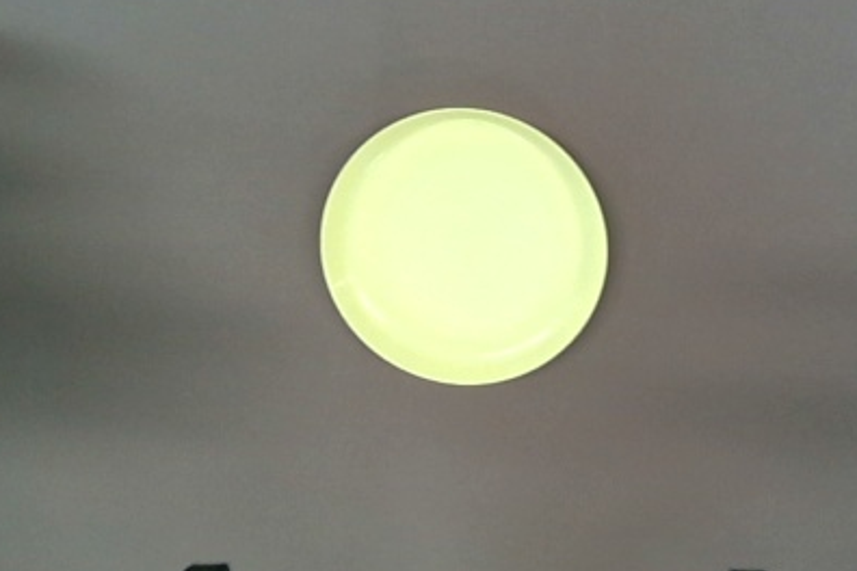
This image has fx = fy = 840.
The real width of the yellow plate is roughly 187 mm.
